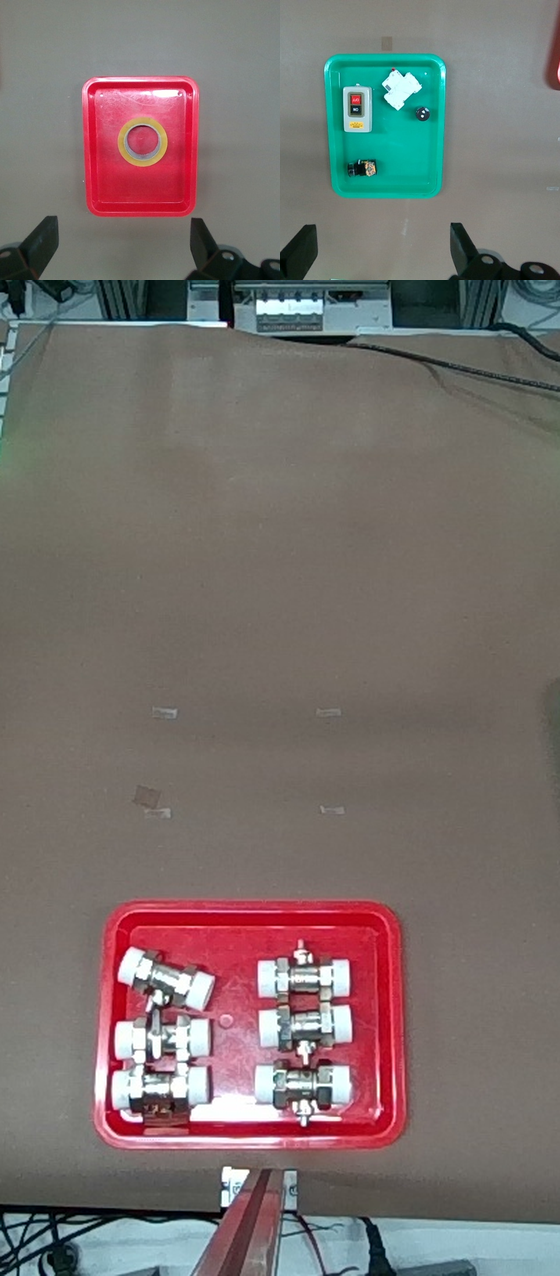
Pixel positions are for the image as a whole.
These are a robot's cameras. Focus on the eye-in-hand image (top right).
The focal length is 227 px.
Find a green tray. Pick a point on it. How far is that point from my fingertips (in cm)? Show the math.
Where the fingertips would meet: pixel (384, 228), depth ≈ 16.4 cm
Green tray: pixel (336, 116), depth ≈ 50.7 cm
Ahead = object depth − fingertip depth = 50.7 − 16.4 = 34.3 cm
Right of the fingertips ≈ -13.0 cm
Down from the fingertips ≈ -12.0 cm
Straight-line distance = √(ahead² + right² + down²) = √(34.3² + (-13.0)² + (-12.0)²) = 38.6 cm
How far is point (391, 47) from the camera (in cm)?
49.3
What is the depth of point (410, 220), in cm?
58.7
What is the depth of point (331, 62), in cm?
47.6
